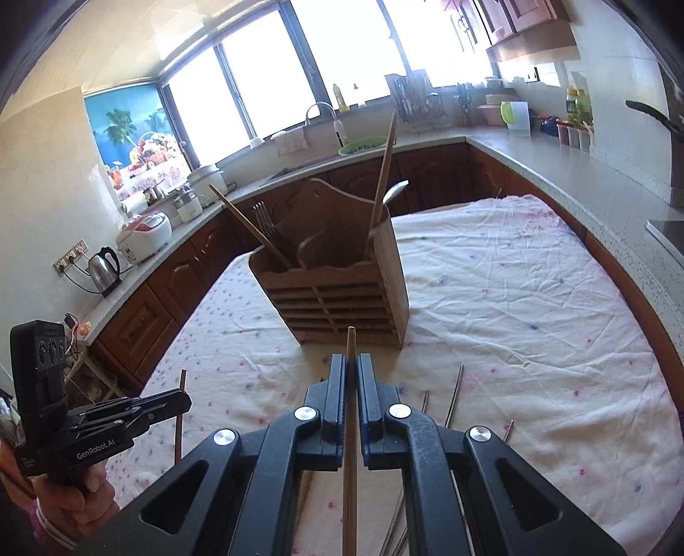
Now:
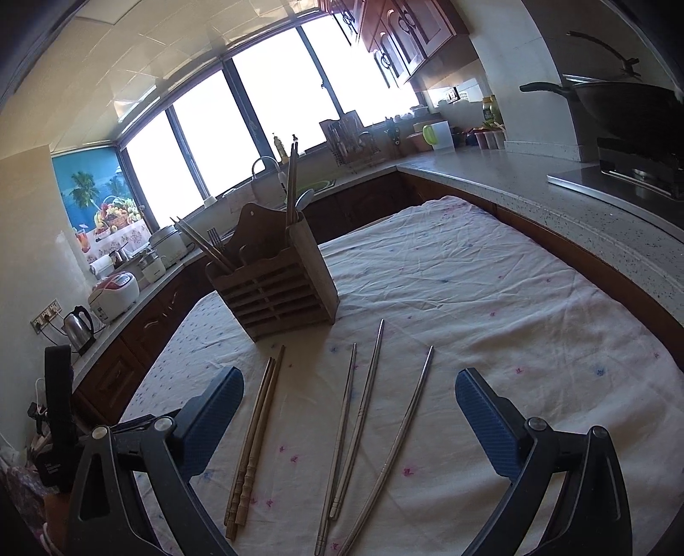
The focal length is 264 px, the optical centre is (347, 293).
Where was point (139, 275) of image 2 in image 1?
[173, 214]
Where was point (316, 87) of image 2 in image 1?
[383, 38]
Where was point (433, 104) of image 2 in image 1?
[507, 78]
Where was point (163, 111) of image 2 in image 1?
[210, 49]
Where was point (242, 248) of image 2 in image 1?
[302, 247]
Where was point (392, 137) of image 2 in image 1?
[461, 103]
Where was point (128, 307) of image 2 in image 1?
[158, 249]
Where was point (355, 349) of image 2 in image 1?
[426, 399]
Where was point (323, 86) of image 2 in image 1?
[391, 38]
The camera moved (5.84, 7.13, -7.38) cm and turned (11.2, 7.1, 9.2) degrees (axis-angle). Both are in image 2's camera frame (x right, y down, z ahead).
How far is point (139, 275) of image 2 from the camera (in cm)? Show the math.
Same point in image 1: (173, 214)
Lens distortion: too large to triangulate
Estimated depth ~ 148.6 cm
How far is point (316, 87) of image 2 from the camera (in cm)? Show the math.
Same point in image 1: (383, 38)
Lens distortion: too large to triangulate
Estimated depth ~ 158.5 cm
